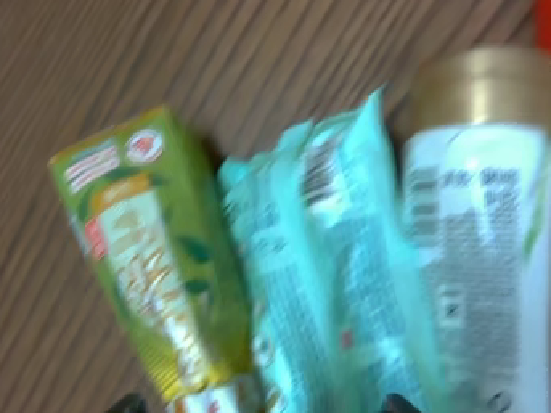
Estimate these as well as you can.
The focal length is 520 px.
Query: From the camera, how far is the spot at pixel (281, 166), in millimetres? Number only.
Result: 191
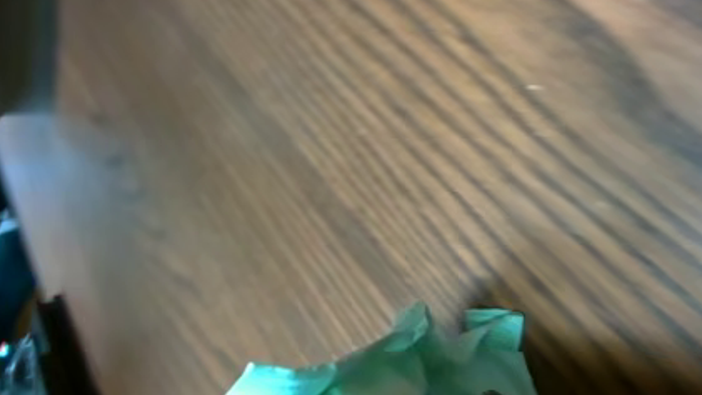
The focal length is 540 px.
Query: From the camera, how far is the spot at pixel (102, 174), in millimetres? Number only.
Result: 303
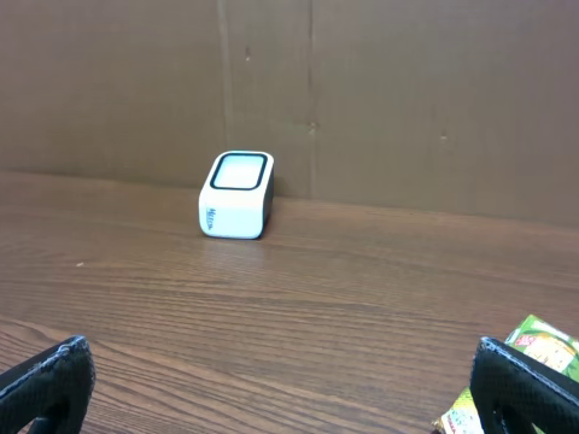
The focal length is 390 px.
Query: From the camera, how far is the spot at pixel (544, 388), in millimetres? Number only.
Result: 71
